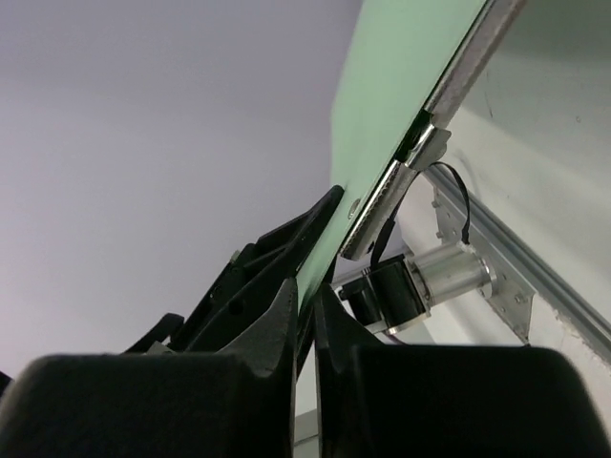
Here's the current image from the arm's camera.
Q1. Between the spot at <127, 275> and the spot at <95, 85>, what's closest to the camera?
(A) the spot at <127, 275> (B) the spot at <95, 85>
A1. (B)

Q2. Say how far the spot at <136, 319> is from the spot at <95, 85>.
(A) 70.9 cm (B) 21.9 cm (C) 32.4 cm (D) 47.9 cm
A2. (D)

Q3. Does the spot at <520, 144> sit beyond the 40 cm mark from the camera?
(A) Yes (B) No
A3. (B)

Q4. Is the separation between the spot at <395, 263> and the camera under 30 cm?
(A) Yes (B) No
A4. (B)

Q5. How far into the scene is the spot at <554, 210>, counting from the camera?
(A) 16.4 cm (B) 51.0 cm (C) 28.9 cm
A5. (C)

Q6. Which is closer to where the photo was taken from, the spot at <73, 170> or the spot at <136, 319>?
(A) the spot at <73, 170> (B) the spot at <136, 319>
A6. (A)

